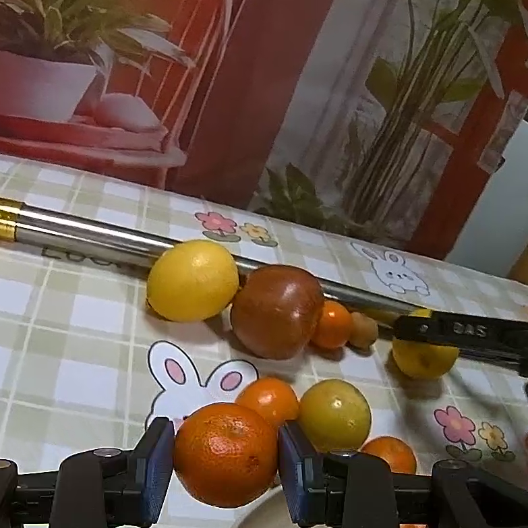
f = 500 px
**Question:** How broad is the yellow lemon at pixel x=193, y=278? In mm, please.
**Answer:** About 59 millimetres

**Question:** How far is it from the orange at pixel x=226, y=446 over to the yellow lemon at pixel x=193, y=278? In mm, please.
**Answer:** About 195 millimetres

